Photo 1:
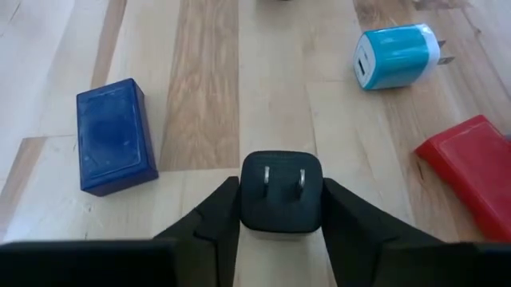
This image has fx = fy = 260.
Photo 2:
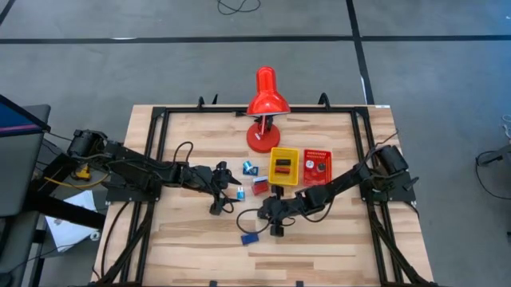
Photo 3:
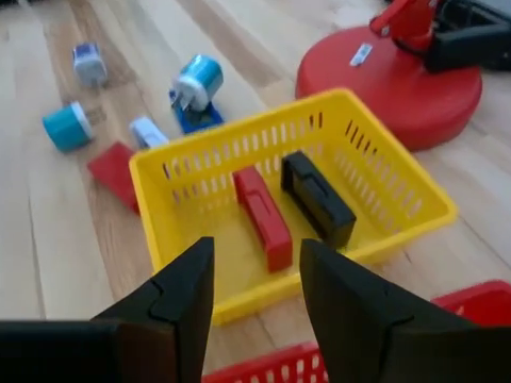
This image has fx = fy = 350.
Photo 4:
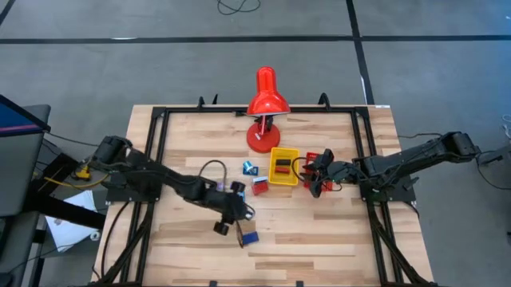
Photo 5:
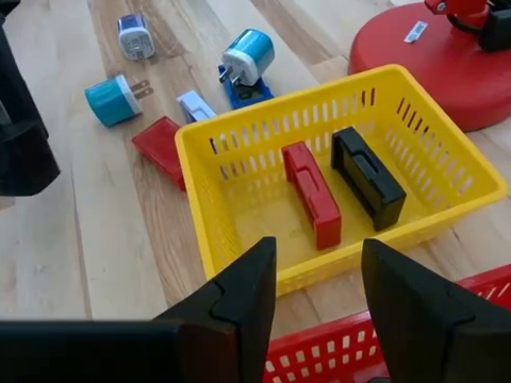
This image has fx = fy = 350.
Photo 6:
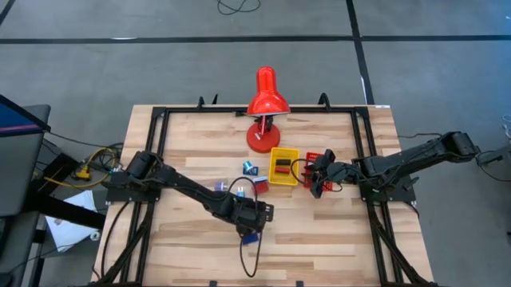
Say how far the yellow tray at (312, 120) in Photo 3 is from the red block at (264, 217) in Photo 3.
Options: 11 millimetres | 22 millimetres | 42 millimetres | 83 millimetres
83 millimetres
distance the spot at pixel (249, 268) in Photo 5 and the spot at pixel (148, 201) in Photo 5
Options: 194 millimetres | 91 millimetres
194 millimetres
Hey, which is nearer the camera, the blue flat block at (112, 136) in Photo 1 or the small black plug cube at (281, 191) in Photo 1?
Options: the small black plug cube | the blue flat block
the small black plug cube
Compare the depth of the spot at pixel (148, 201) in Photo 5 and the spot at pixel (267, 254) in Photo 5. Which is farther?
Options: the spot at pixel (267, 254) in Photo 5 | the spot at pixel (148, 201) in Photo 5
the spot at pixel (148, 201) in Photo 5
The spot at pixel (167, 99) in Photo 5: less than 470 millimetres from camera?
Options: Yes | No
Yes
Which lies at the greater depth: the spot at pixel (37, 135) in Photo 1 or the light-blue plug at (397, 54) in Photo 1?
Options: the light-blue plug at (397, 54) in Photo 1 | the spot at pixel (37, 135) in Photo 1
the spot at pixel (37, 135) in Photo 1
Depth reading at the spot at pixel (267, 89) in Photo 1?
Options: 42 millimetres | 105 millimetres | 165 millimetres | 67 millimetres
165 millimetres
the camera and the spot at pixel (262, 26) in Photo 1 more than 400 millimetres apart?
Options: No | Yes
No
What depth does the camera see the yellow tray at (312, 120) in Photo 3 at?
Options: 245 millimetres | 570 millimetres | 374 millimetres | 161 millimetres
245 millimetres
